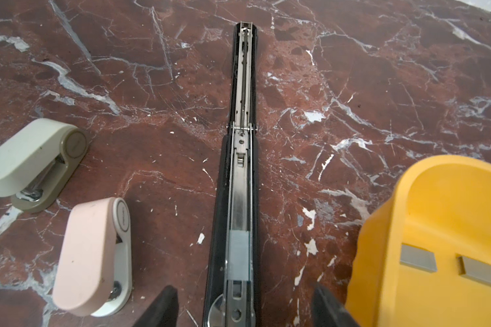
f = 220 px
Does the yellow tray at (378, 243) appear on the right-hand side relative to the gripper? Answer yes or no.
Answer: yes
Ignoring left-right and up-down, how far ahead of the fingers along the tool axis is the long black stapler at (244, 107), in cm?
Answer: approx. 13.3 centimeters
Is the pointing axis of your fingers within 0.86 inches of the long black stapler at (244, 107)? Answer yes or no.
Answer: no
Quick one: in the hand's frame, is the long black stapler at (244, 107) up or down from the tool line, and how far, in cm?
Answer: up 4.5 centimeters
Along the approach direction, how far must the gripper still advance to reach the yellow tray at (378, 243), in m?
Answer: approx. 0.027 meters
